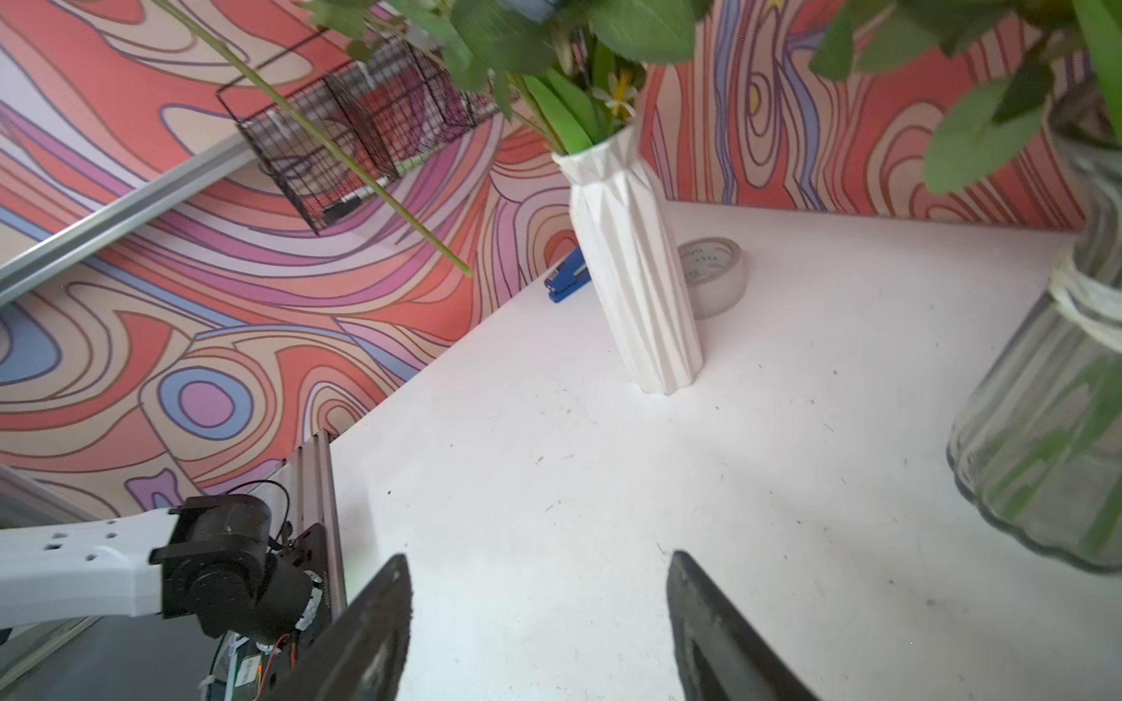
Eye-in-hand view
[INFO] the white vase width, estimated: 7.9 cm
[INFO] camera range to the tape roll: 48.5 cm
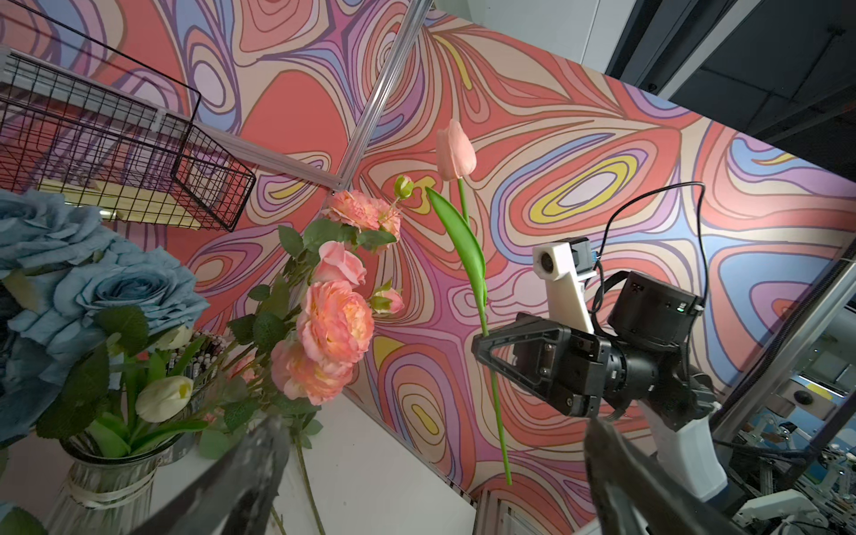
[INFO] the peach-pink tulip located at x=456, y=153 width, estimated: 3.1 cm
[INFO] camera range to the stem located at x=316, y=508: 52.4 cm
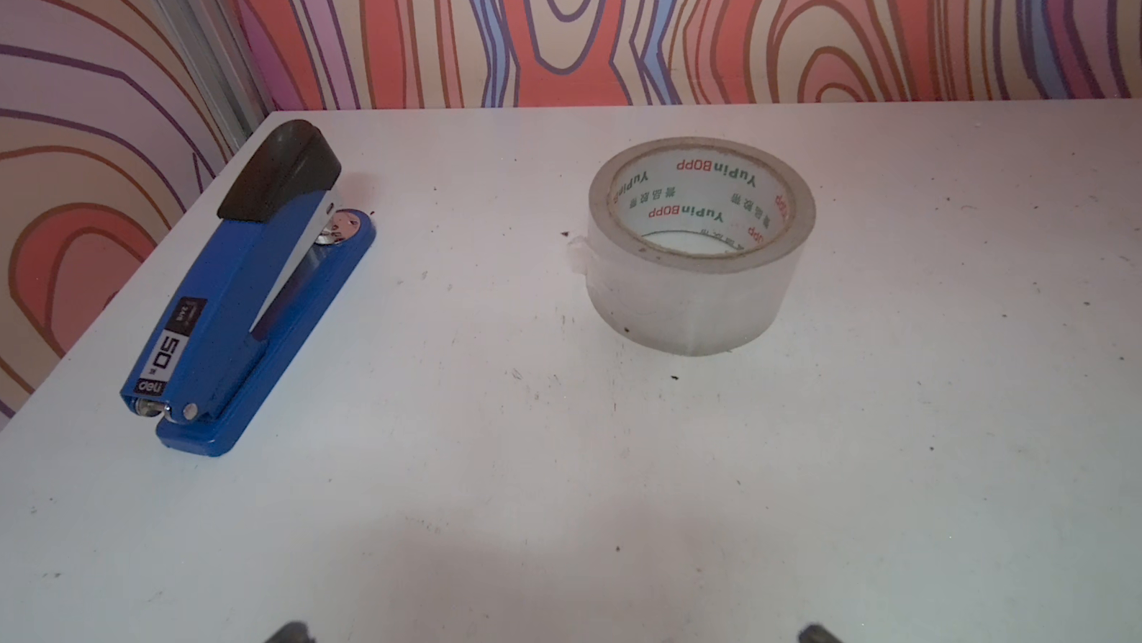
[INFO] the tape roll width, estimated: 8.7 cm
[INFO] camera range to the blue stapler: 22.0 cm
